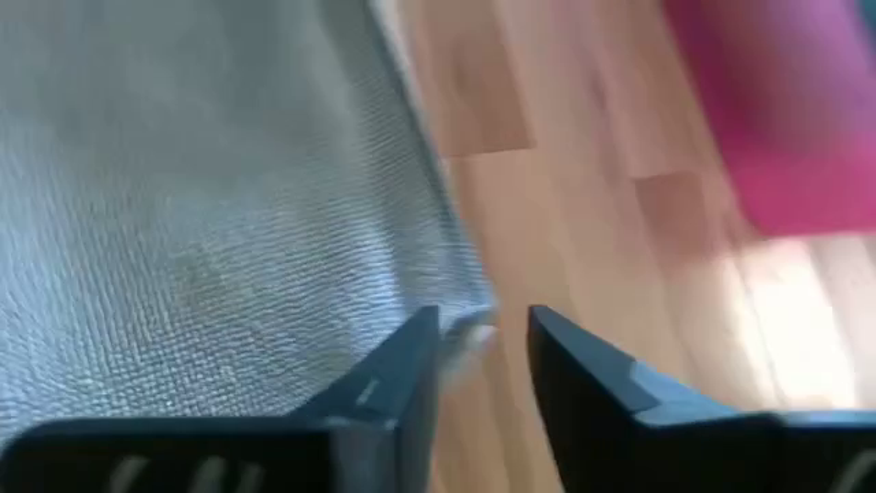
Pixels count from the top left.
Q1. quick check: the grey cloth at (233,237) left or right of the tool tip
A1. Left

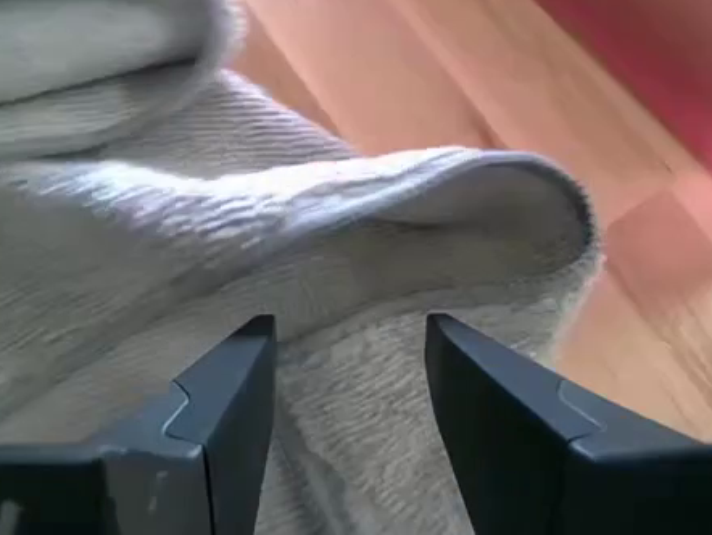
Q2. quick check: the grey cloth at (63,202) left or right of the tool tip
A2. Left

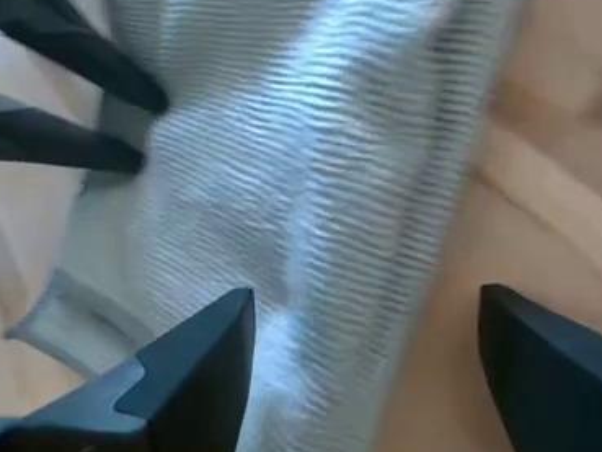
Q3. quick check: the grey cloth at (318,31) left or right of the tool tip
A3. Left

